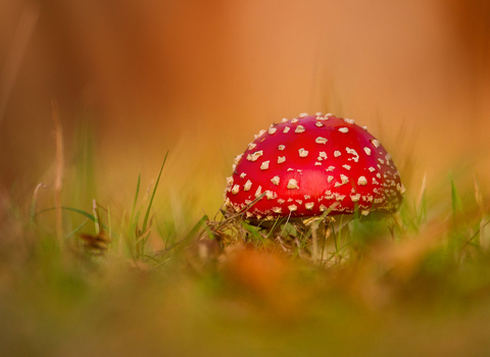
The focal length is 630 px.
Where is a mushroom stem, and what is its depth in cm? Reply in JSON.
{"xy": [319, 238], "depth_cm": 32.2}
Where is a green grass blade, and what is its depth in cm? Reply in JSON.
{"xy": [153, 195], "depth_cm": 27.9}
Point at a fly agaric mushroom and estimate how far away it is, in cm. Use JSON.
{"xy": [312, 170], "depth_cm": 29.5}
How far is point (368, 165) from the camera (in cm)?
29.9
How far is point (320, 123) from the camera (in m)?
0.31
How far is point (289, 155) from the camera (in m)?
0.30
